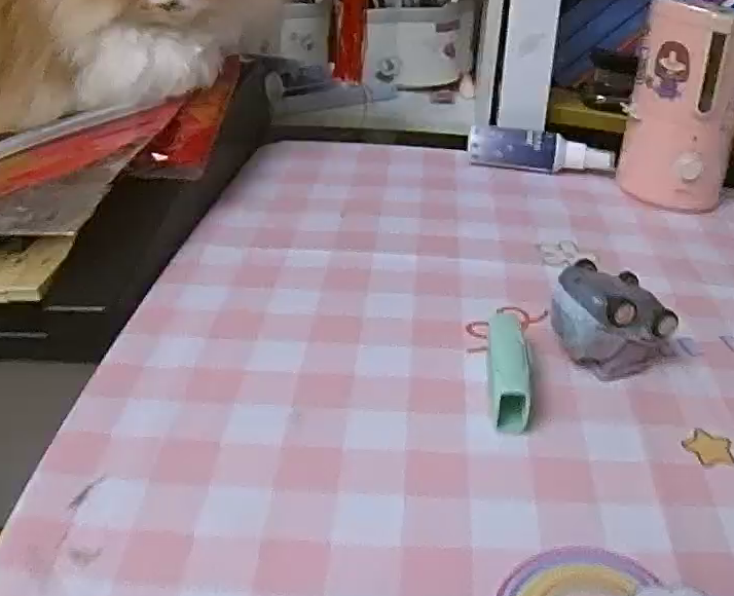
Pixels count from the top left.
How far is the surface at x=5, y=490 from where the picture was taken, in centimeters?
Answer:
Roughly 106.3 centimeters.
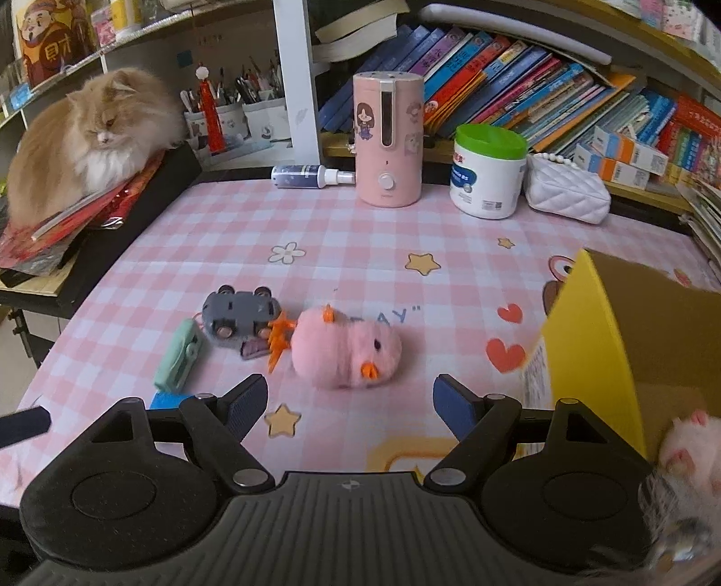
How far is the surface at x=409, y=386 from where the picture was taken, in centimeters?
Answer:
Roughly 23.6 centimeters.
